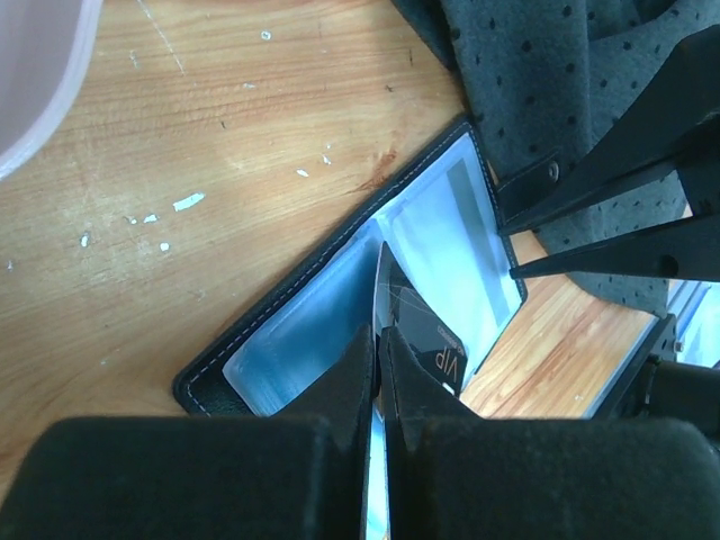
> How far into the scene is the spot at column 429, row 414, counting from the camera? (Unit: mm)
82 mm
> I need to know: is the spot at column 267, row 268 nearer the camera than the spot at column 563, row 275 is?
yes
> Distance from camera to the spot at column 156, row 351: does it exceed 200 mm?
no
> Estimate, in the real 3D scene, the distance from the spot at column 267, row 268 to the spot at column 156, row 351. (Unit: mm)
38 mm
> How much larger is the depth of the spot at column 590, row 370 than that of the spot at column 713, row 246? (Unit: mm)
201 mm
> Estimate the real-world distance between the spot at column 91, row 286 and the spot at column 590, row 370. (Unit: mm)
319 mm
